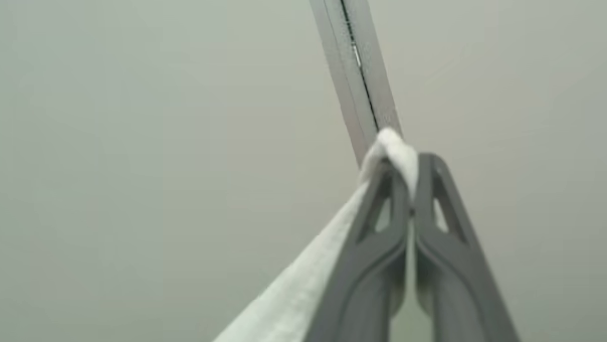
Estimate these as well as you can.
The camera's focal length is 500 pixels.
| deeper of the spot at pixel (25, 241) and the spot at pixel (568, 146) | the spot at pixel (25, 241) |
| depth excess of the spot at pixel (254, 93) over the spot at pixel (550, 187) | 9.2 cm |
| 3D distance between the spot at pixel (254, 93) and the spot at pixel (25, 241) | 47.8 cm |
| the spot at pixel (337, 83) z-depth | 65.6 cm |
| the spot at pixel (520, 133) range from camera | 60.2 cm |
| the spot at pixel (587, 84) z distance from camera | 55.6 cm |
